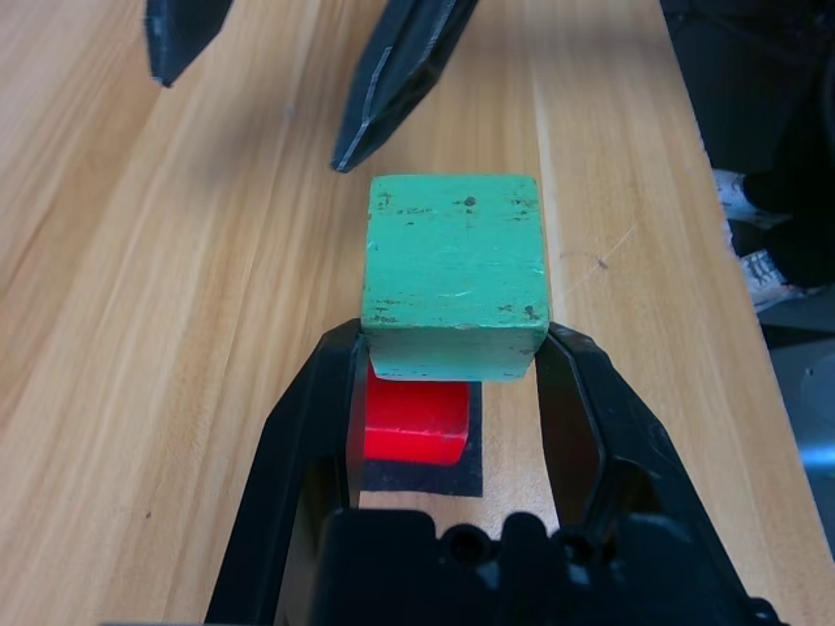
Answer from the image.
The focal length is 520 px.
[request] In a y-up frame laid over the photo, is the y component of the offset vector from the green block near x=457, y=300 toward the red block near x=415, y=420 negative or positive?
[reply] Negative.
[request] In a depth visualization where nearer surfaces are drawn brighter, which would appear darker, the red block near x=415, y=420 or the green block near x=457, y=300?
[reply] The red block.
